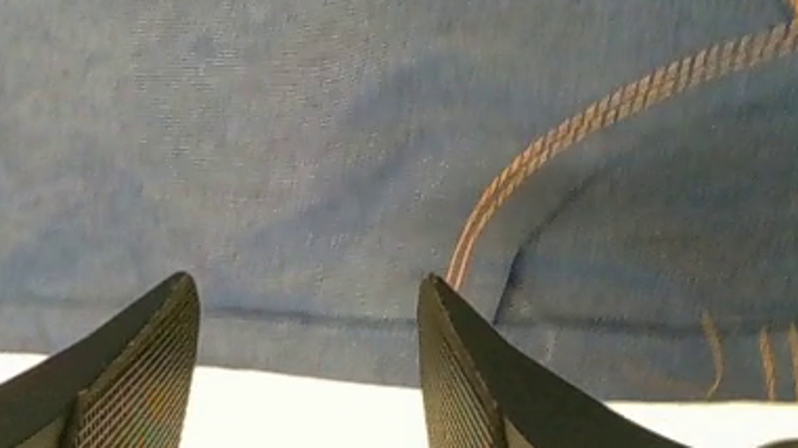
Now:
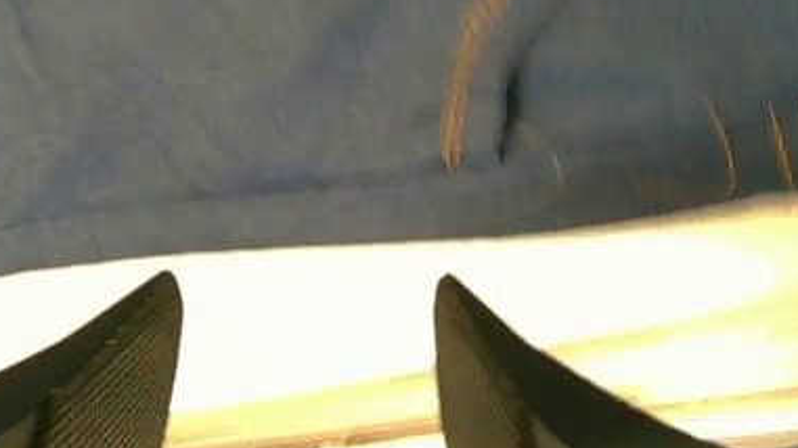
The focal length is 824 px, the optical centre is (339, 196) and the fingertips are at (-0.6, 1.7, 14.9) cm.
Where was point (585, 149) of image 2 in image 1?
[579, 332]
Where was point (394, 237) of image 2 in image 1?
[377, 380]
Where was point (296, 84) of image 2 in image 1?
[292, 223]
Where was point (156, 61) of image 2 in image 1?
[138, 175]
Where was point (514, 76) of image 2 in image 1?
[518, 254]
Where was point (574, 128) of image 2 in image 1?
[572, 311]
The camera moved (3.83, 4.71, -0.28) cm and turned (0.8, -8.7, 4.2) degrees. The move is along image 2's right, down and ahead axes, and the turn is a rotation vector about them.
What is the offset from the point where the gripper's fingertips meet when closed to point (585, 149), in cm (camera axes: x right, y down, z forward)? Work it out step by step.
Match in image 1: (579, 332)
Lens distortion: small
Corrected for the turn = (579, 332) rotated by (-0.8, 8.7, -4.2) degrees = (733, 329)
Disparity in y = 329 - 149 = 180 px
Pixels from centre = 329 - 196 = 133 px
Depth = (focal length × move down - pixels from centre × move ahead) / disparity = (824 × 4.71 - 133 × (-0.28)) / 180 = (3881.04 - (-37.24)) / 180 = 3918.28 / 180 = 21.8 cm
Right of the camera = (x - centre x) × depth / focal length = (585 - 339) × 21.8 / 824 = 6.5 cm
Down from the camera = (y - centre y) × depth / focal length = (149 - 196) × 21.8 / 824 = -1.2 cm
From the fingertips = (right, down, depth) - fingertips = (6.5, -1.2, 21.8) - (-0.6, 1.7, 14.9) = (7.1, -2.9, 6.9) cm
If I closed now, would that point be between the fingertips? no
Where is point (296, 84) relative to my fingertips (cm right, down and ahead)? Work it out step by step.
Match in image 1: (292, 223)
Lens distortion: small
Corrected for the turn = (292, 223) rotated by (-0.8, 8.7, -4.2) degrees = (420, 233)
Disparity in y = 233 - 84 = 149 px
Pixels from centre = 233 - 196 = 37 px
Depth = (focal length × move down - pixels from centre × move ahead) / disparity = (824 × 4.71 - 37 × (-0.28)) / 149 = (3881.04 - (-10.36)) / 149 = 3891.4 / 149 = 26.1 cm
Right of the camera = (x - centre x) × depth / focal length = (296 - 339) × 26.1 / 824 = -1.4 cm
Down from the camera = (y - centre y) × depth / focal length = (84 - 196) × 26.1 / 824 = -3.5 cm
From the fingertips = (right, down, depth) - fingertips = (-1.4, -3.5, 26.1) - (-0.6, 1.7, 14.9) = (-0.8, -5.2, 11.2) cm
If I closed now, would that point be between the fingertips? no
